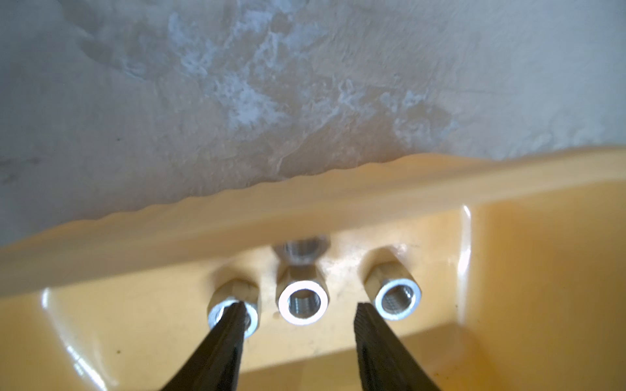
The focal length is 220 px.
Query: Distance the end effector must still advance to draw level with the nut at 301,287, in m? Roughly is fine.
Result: 0.01 metres
